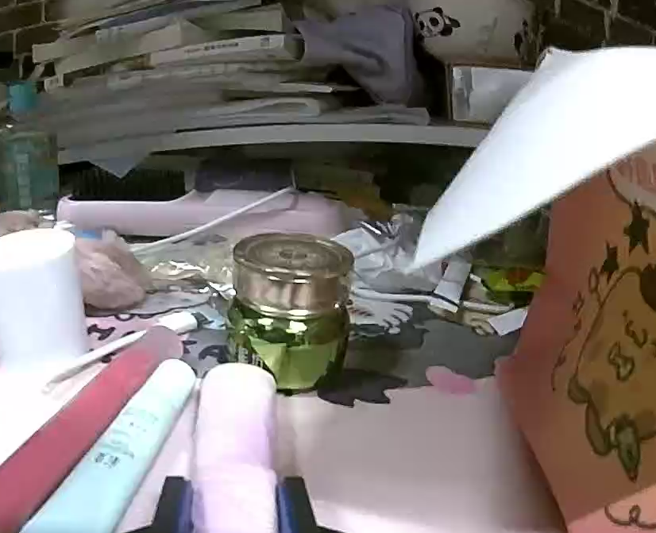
[request] Depth comparison between point <29, 475> and point <17, 340>: which is farther?
[reply] point <17, 340>
[request] quick check: point <289, 347> or point <236, 213> closer to cam?
[reply] point <289, 347>
[request] Check which of point <419, 133> and point <198, 53> is farther from the camera.
[reply] point <198, 53>
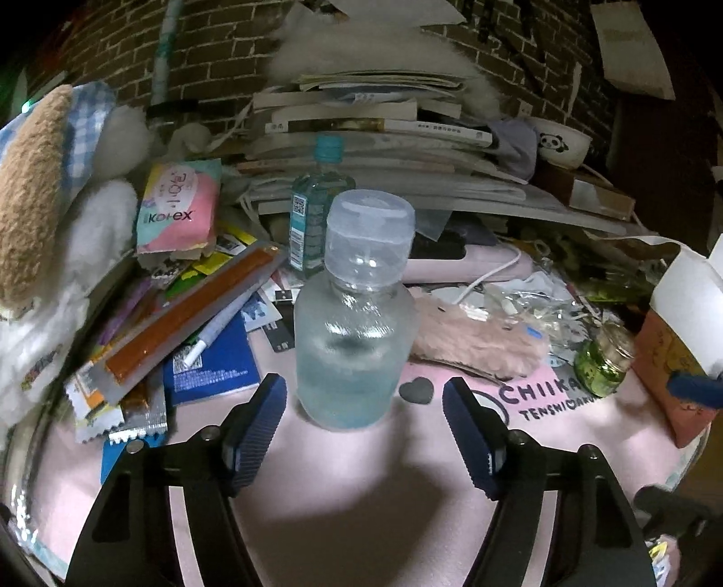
[request] Depth comparison between point <341, 430> and point <197, 130>: which is farther?
[reply] point <197, 130>
[request] quick check: point <333, 291> or point <537, 381> closer to cam?
[reply] point <333, 291>
[request] Check which of point <404, 422> and point <269, 482> is farther from the camera.
[reply] point <404, 422>
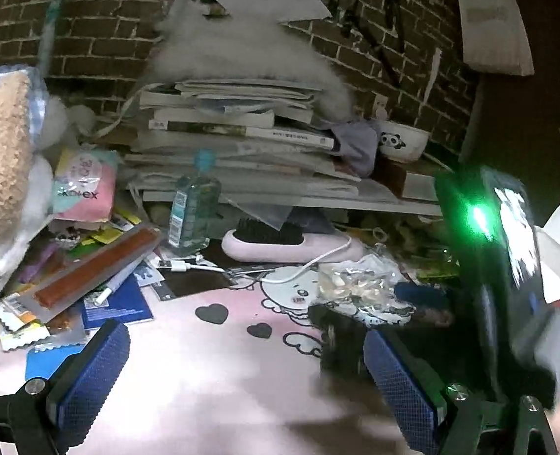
[request] Depth comparison between point <395, 209> and point <20, 166>: which is farther?
[reply] point <395, 209>
[request] quick check: point <220, 121> or point <497, 233> closer to cam?
[reply] point <497, 233>
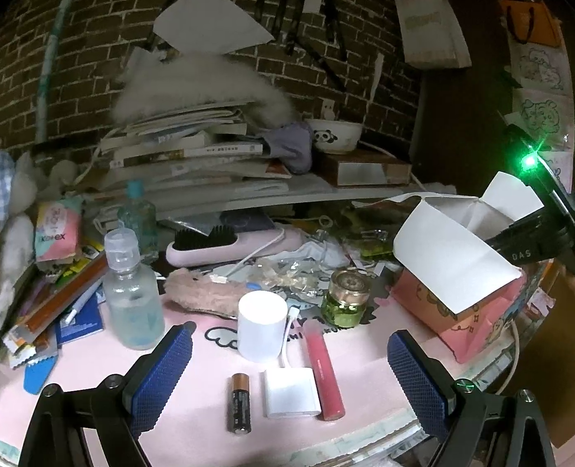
[request] Depth comparison between point <156, 263> and point <379, 450>: which is farther?
[reply] point <156, 263>
[request] quick check: point <416, 67> or point <399, 279> closer to cam?
[reply] point <399, 279>
